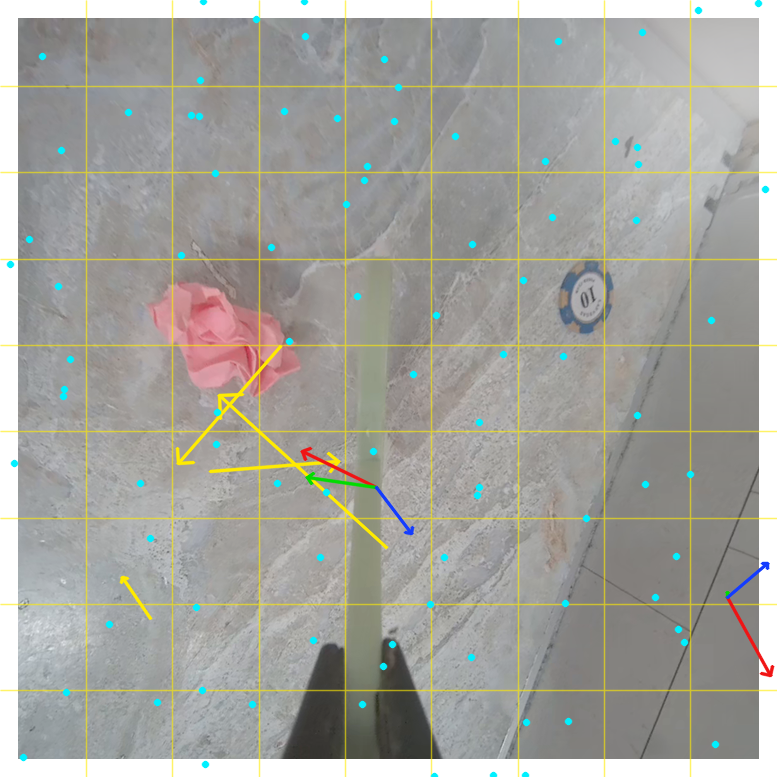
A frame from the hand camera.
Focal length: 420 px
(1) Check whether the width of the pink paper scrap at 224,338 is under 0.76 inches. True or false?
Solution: False
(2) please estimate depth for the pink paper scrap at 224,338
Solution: Approx. 6.6 inches
